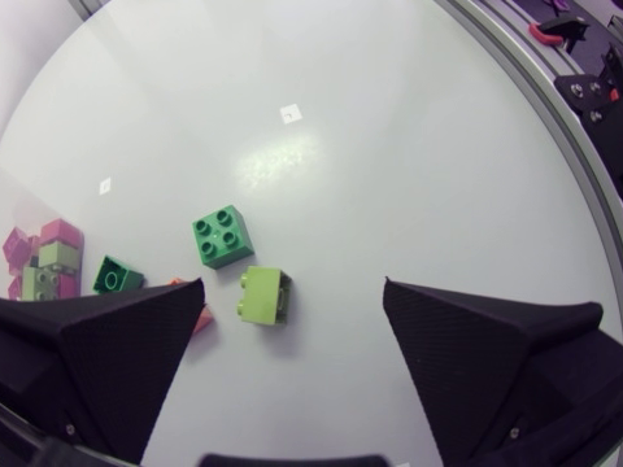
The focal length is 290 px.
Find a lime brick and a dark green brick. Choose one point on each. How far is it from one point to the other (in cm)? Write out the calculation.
Lime brick: pixel (264, 295), depth: about 15.4 cm
Dark green brick: pixel (117, 275), depth: about 19.0 cm
Offset across the image: about 11.6 cm
Depth offset = 19.0 - 15.4 = 3.6 cm
Total distance = sqrt(offset across the image^2 + depth offset^2) = sqrt(11.6^2 + 3.6^2) = 12.1 cm
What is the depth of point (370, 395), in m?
0.149
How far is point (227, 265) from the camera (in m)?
0.198
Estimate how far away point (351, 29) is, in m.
0.269
